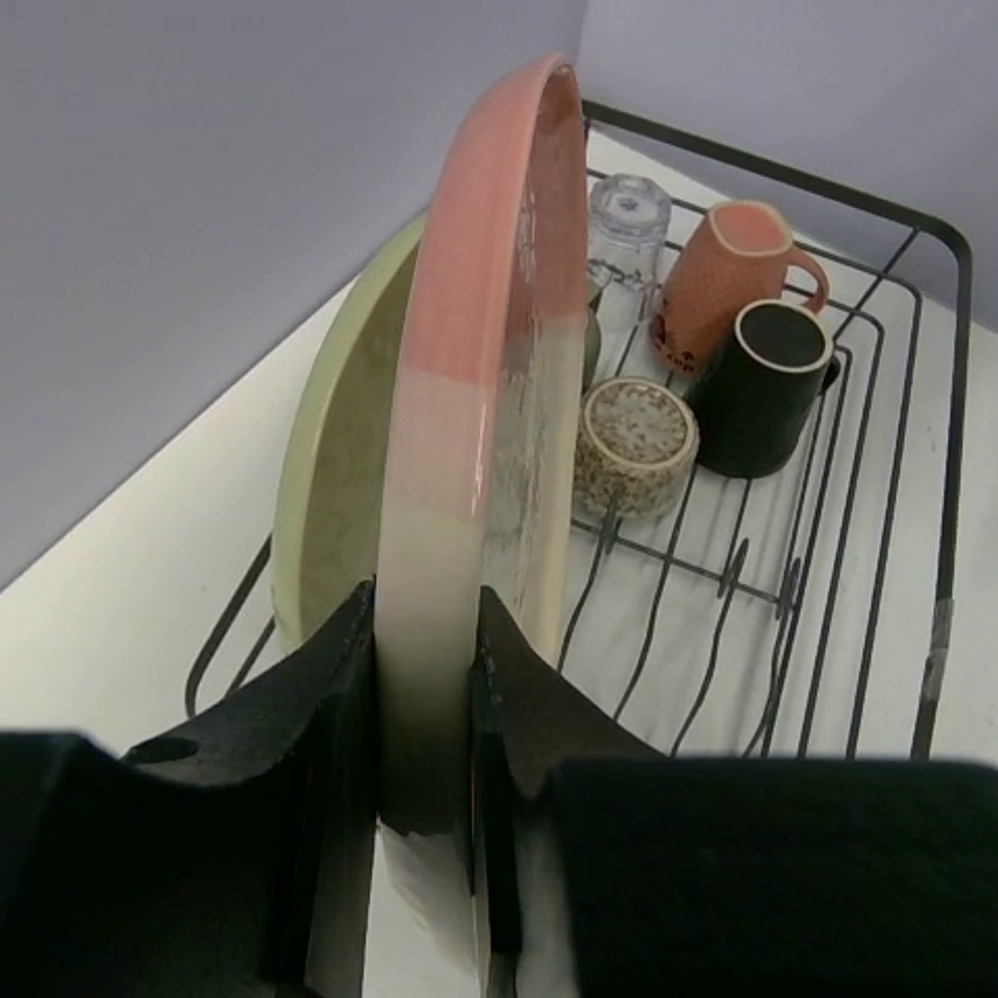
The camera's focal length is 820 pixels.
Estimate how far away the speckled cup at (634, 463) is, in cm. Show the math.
Physical size ~ 7.5 cm
Edge pixels: (630, 517), (643, 378)
Size in pixels = sqrt((643 - 630)**2 + (517 - 378)**2) = 140 px
Depth = focal length * physical size / size in pixels = 820 * 7.5 / 140 = 43.9 cm
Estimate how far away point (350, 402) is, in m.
0.253
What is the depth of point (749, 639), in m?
0.429
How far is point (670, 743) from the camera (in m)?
0.397
